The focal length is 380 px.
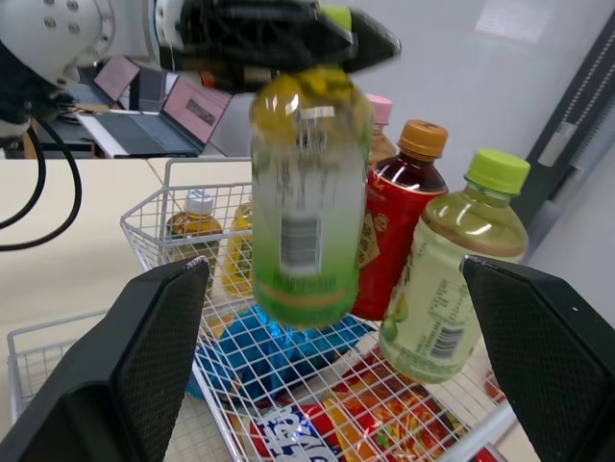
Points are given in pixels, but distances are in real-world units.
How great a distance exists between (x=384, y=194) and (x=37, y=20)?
23.6 cm

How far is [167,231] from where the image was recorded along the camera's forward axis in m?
0.401

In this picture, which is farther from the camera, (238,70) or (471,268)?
(238,70)

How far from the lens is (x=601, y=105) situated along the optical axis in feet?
1.920

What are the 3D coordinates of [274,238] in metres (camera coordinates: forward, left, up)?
(0.193, 0.017, -0.002)

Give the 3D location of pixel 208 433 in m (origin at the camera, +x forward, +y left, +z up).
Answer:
(0.344, 0.091, -0.183)

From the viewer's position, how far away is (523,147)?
68.3 cm

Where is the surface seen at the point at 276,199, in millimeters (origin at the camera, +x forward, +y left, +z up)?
(182, 15, 17)

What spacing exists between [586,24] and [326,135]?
2.233 feet

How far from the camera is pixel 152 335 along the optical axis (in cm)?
6.7

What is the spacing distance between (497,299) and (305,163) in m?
0.105

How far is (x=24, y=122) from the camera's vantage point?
245 millimetres

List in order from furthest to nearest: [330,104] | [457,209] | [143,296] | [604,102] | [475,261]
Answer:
[604,102] > [457,209] > [330,104] > [475,261] > [143,296]

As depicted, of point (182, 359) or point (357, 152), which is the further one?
point (357, 152)

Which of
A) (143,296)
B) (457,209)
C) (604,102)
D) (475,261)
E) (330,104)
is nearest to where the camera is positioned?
(143,296)

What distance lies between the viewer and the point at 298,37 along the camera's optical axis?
0.160 m

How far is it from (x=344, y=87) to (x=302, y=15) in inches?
1.32

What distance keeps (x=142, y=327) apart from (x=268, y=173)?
0.399 ft

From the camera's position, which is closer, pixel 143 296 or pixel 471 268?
pixel 143 296

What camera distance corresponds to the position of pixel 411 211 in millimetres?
273

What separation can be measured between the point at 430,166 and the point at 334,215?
5.32 inches

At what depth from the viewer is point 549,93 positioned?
2.108 feet

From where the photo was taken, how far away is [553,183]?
64.8 centimetres
